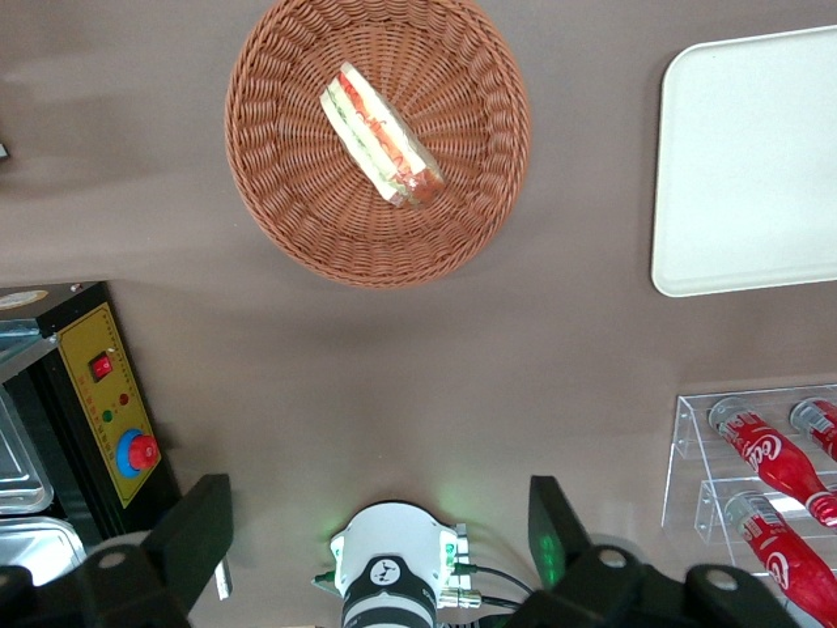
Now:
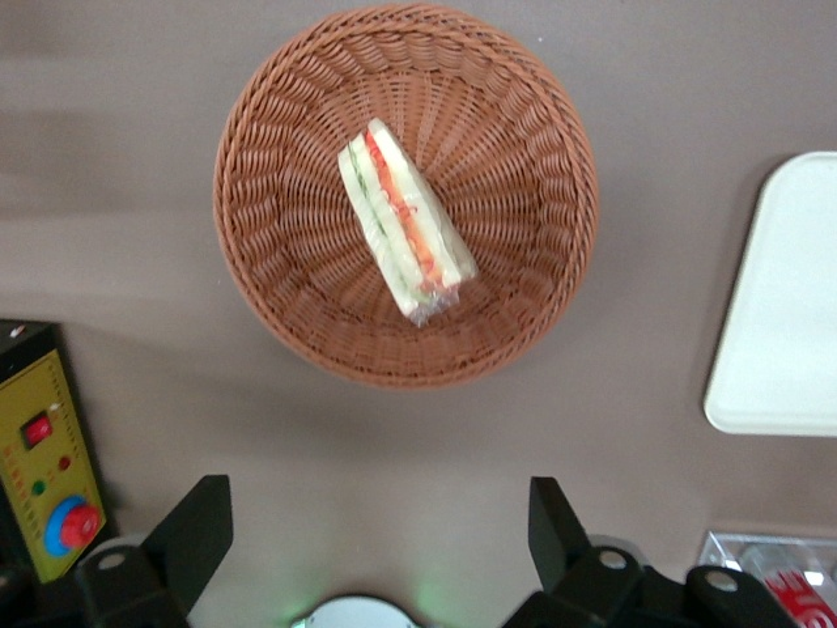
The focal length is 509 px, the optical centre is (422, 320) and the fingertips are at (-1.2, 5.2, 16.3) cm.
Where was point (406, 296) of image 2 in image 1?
[385, 185]
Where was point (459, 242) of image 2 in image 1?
[424, 151]
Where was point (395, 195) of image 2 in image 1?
[368, 115]
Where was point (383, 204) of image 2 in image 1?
[359, 124]
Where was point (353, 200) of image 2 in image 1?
[337, 128]
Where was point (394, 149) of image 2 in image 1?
[362, 81]
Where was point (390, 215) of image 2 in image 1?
[365, 130]
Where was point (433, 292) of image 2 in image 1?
[405, 177]
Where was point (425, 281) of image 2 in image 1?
[398, 172]
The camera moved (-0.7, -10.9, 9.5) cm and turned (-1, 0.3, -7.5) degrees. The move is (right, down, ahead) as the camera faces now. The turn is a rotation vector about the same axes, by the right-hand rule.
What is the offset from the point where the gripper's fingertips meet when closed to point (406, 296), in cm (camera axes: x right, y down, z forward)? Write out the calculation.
Match in image 1: (385, 185)
Lens distortion: small
Without the rotation = (385, 185) rotated by (1, -0.3, 7.5) degrees = (401, 172)
Shift in y = 172 - 296 = -124 px
Pixels from centre = 172 - 320 = -148 px
Depth = (focal length × move down - pixels from centre × move ahead) / shift = (509 × (-10.9) - (-148) × 9.5) / (-124) = (-5548.1 - (-1406)) / (-124) = -4142.1 / (-124) = 33.4 cm
Right of the camera = (x - centre x) × depth / focal length = (406 - 422) × 33.4 / 509 = -1.0 cm
Down from the camera = (y - centre y) × depth / focal length = (296 - 320) × 33.4 / 509 = -1.6 cm
From the fingertips = (right, down, depth) - fingertips = (-1.0, -1.6, 33.4) - (-1.2, 5.2, 16.3) = (0.2, -6.8, 17.1) cm
Would the fingertips close on that exact spot? no
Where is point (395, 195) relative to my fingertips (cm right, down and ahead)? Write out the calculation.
Match in image 1: (368, 115)
Lens distortion: small
Without the rotation = (368, 115) rotated by (1, -0.3, 7.5) degrees = (393, 99)
Shift in y = 99 - 195 = -96 px
Pixels from centre = 99 - 320 = -221 px
Depth = (focal length × move down - pixels from centre × move ahead) / shift = (509 × (-10.9) - (-221) × 9.5) / (-96) = (-5548.1 - (-2099.5)) / (-96) = -3448.6 / (-96) = 35.9 cm
Right of the camera = (x - centre x) × depth / focal length = (395 - 422) × 35.9 / 509 = -1.9 cm
Down from the camera = (y - centre y) × depth / focal length = (195 - 320) × 35.9 / 509 = -8.8 cm
From the fingertips = (right, down, depth) - fingertips = (-1.9, -8.8, 35.9) - (-1.2, 5.2, 16.3) = (-0.7, -14.0, 19.6) cm
Would the fingertips close on that exact spot? no
